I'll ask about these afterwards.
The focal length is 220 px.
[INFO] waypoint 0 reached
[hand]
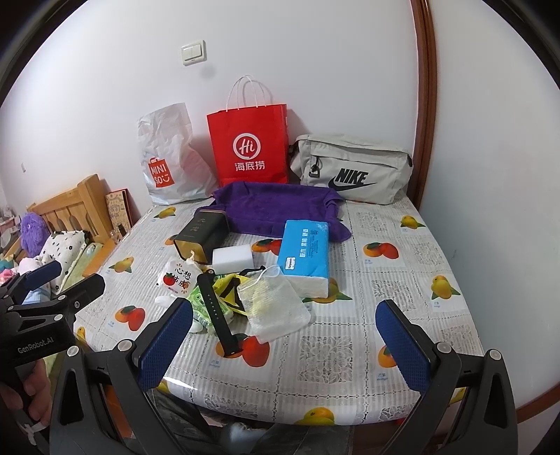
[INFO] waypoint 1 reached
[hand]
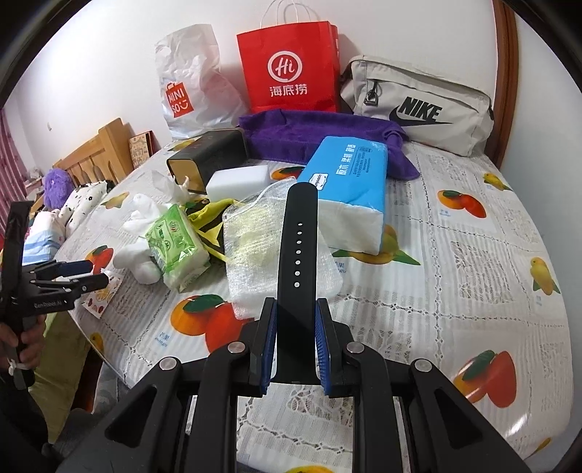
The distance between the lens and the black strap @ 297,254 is 12.0 cm.
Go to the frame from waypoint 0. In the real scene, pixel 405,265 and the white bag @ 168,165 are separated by 68.1 cm, point to point.
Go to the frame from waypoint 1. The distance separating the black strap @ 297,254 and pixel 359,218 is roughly 8.6 cm.
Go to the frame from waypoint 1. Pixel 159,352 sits 15.4 cm from the camera.
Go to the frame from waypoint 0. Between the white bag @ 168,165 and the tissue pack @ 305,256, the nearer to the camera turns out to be the tissue pack.
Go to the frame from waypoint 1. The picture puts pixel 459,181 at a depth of 29.2 cm.
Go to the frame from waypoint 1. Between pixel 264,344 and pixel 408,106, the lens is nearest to pixel 264,344.
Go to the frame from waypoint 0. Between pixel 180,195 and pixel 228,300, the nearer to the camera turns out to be pixel 228,300.
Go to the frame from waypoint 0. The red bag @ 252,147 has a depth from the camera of 60.5 cm.
